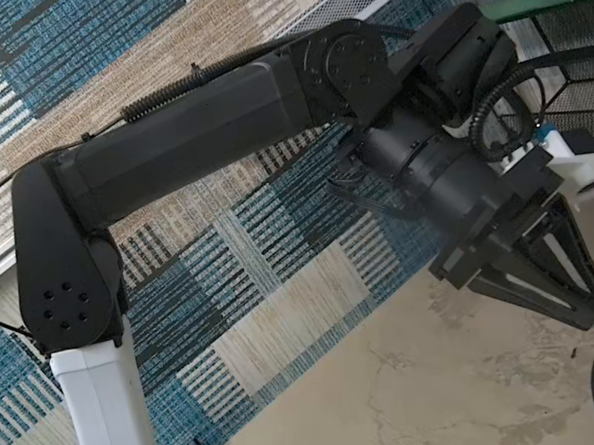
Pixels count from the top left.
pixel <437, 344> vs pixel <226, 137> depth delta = 31.6cm
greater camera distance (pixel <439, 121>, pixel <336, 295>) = pixel <336, 295>
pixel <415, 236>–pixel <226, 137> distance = 59.2cm
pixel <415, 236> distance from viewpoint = 87.3cm
